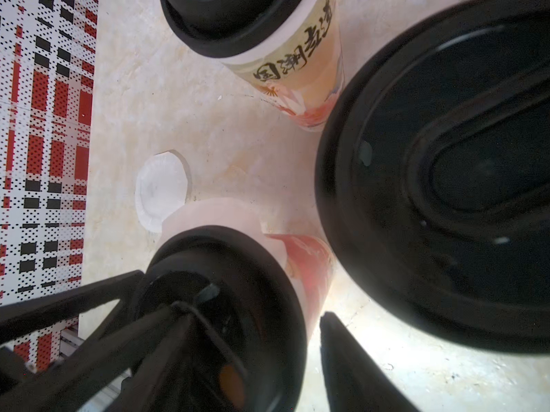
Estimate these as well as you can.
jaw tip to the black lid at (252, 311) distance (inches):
0.9
